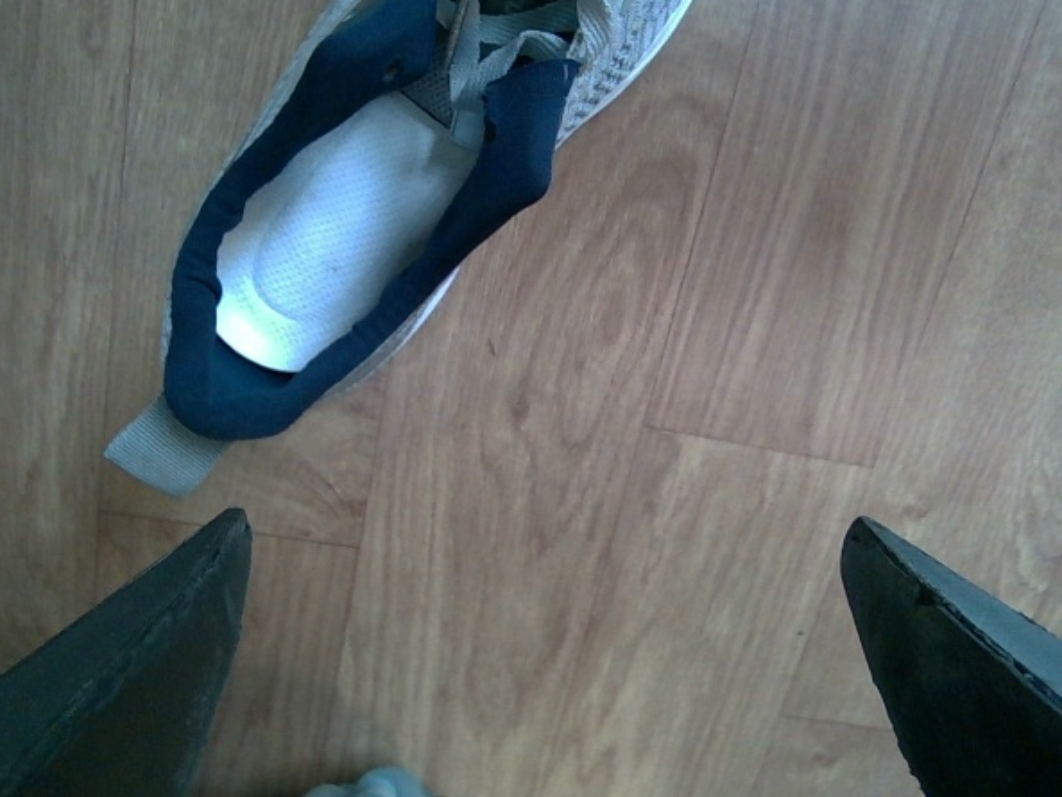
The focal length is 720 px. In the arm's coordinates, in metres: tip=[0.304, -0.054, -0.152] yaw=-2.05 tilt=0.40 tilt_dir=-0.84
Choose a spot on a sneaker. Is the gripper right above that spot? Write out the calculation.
Sneaker: pixel (459, 54)
Spot straight below the gripper: (438, 359)
Gap right in the picture ≈ -0.004 m
Gap up in the picture ≈ 0.087 m
Picture right, in the arm's axes = (cos(yaw), sin(yaw)) = (cos(-2.05), sin(-2.05)) = (-0.461, -0.887)
Picture up, in the arm's axes = (-sin(yaw), cos(yaw)) = (0.887, -0.461)
Move = gap right × picture right + gap up × picture up = -0.004 × (-0.461, -0.887) + 0.087 × (0.887, -0.461) = (0.079, -0.037) m
Target = tip + move = (0.304, -0.054) + (0.079, -0.037) = (0.383, -0.091) m
Distance to move = √(0.079² + (-0.037)²) = 0.087 m
Lined up (within 0.02 m)? 0.087 ≥ 0.02, so no
